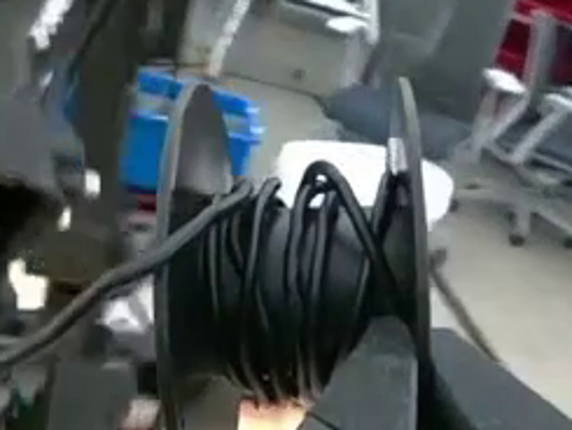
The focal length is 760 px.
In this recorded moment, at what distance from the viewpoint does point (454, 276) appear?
9.625 ft

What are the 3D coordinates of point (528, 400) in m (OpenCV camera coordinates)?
(0.026, 0.020, 0.078)

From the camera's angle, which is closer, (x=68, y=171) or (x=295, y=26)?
(x=68, y=171)

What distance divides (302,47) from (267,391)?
15.900ft

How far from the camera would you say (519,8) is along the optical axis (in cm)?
384.0

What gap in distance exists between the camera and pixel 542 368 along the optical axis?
2449 millimetres

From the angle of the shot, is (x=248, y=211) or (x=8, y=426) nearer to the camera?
(x=248, y=211)

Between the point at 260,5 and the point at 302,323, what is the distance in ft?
16.338

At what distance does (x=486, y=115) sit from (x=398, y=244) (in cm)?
294.2

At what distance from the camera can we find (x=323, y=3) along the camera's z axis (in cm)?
486.2

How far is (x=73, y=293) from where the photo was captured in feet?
2.030

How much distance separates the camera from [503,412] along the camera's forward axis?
0.075 metres

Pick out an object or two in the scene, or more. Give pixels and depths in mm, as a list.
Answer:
- black spool (286, 281): 122 mm

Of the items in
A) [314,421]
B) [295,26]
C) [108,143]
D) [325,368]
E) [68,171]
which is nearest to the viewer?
[314,421]

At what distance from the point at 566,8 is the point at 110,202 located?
410.2 centimetres

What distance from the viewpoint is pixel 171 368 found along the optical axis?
11.4 cm

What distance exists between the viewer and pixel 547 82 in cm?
352.5

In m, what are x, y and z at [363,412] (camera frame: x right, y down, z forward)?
(0.008, 0.020, 0.075)
